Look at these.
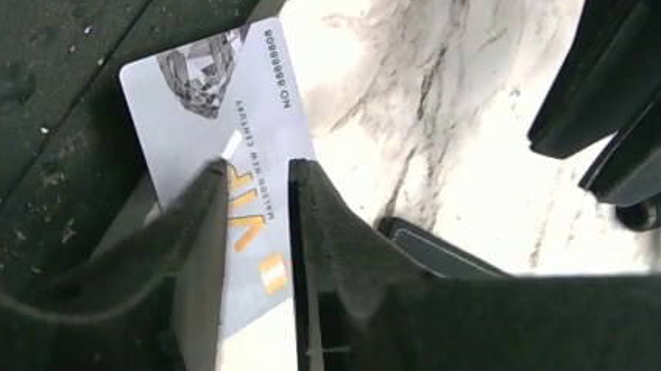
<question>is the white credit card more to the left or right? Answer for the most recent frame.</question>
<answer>left</answer>
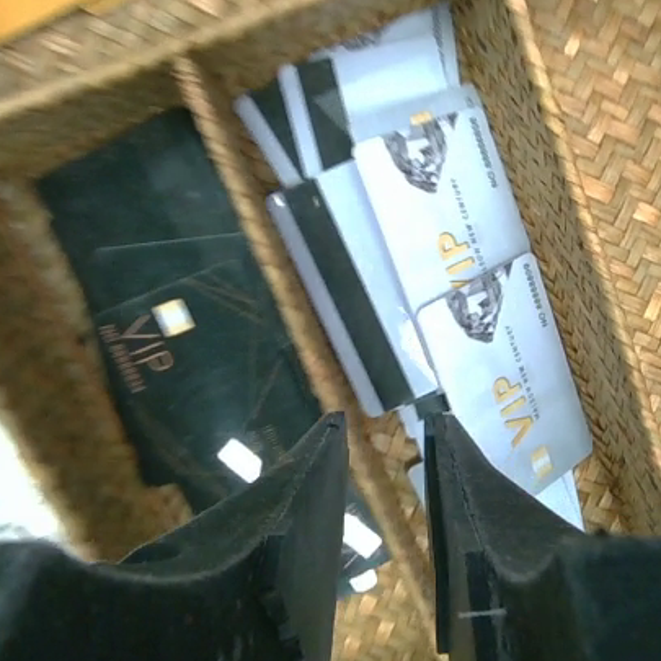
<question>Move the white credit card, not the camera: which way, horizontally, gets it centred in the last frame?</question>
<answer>left</answer>
